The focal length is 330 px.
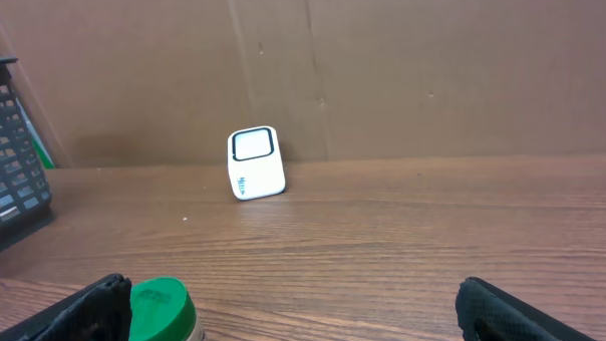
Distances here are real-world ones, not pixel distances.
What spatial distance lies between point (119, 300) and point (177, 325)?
0.163 meters

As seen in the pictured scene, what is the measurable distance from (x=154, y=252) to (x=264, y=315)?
217 mm

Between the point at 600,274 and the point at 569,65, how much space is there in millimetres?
324

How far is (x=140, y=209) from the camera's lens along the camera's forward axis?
0.584 metres

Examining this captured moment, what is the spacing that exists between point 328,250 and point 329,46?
1.159 feet

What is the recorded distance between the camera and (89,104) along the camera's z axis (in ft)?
2.578

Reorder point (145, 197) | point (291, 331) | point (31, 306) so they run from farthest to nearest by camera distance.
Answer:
point (145, 197) > point (31, 306) > point (291, 331)

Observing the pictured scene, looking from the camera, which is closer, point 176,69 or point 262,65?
point 262,65

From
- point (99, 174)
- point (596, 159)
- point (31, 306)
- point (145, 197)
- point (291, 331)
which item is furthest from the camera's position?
point (99, 174)

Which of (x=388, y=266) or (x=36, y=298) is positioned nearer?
(x=388, y=266)

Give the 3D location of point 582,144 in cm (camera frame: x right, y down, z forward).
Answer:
(44.6, -4.1, 51.6)

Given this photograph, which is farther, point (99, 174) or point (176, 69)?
point (99, 174)

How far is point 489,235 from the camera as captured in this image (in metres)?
0.381

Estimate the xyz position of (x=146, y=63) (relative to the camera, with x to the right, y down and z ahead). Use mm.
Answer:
(-331, -227, 688)

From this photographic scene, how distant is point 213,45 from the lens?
2.054ft

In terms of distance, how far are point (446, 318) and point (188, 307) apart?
223 mm

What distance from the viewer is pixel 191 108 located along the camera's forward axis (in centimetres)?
70.4

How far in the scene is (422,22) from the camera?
50.7 centimetres

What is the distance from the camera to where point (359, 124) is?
60.9 cm

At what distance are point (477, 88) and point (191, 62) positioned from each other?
531 millimetres

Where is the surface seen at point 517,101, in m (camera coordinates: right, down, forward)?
(0.342, -0.110, 0.517)

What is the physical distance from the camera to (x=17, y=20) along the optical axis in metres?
0.738

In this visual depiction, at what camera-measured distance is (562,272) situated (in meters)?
0.315
